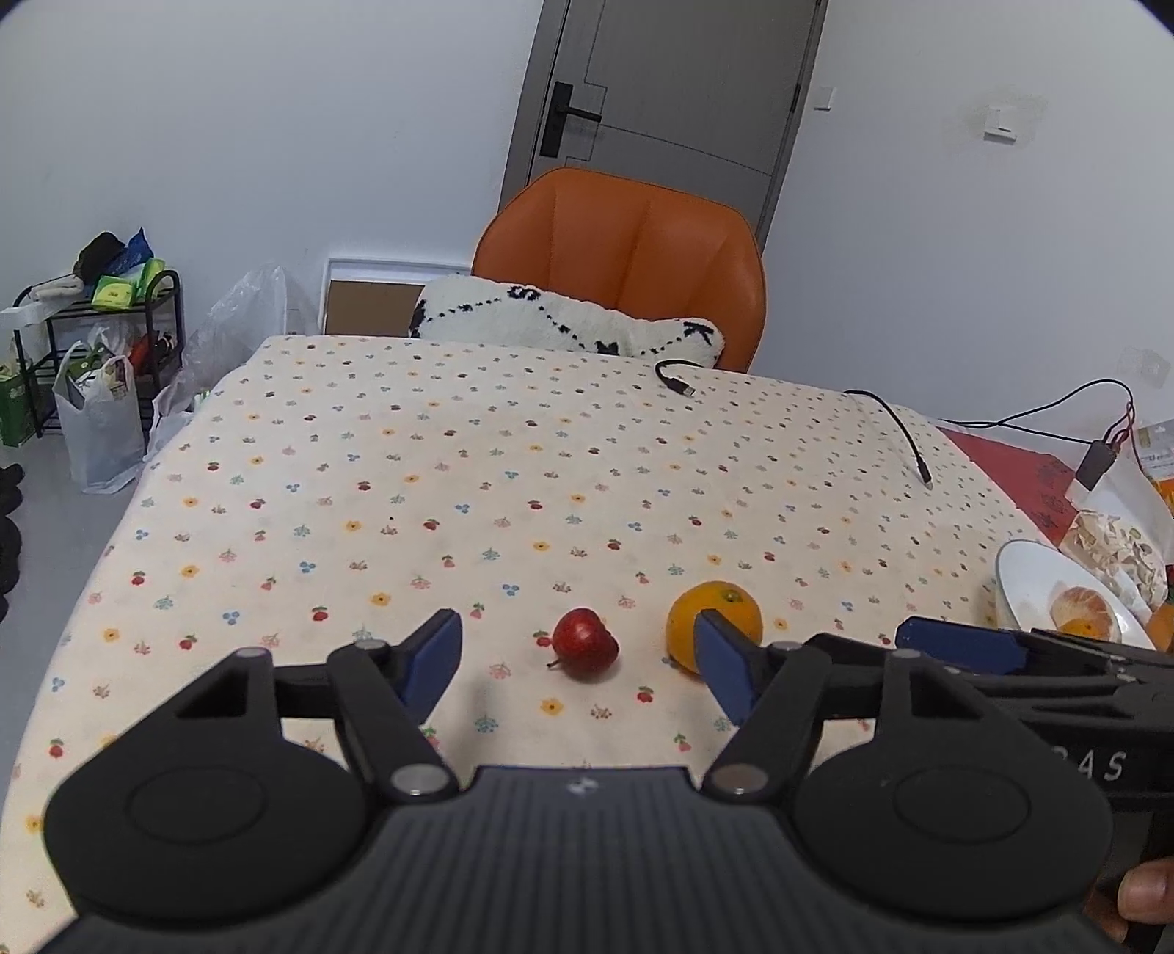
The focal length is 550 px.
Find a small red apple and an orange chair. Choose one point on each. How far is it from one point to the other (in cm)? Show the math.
Small red apple: at (585, 644), depth ≈ 19.1 cm
Orange chair: at (624, 257), depth ≈ 87.1 cm
Offset across the image ≈ 45.8 cm
Depth offset = 87.1 − 19.1 = 68.0 cm
Distance = √(offset across the image² + depth offset²) = √(45.8² + 68.0²) = 82.0 cm
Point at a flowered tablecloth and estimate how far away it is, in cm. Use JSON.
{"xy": [513, 478], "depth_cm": 30.0}
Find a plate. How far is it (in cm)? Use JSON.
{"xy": [1028, 579], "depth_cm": 28.8}
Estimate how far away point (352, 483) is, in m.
0.263
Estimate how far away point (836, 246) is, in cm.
132.9
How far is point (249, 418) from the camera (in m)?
0.289
